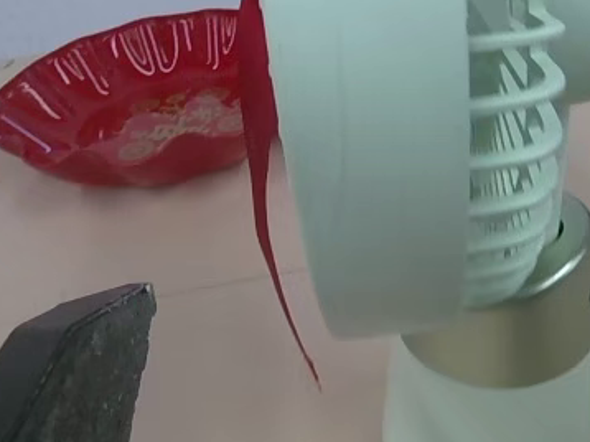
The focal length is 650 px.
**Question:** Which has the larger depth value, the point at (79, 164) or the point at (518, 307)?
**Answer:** the point at (79, 164)

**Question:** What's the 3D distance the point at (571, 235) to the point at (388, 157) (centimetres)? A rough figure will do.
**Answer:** 10 cm

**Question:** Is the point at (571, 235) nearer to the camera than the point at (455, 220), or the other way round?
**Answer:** the point at (455, 220)

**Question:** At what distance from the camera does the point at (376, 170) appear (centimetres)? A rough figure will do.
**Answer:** 9 cm

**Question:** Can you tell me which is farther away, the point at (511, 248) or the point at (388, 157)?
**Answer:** the point at (511, 248)

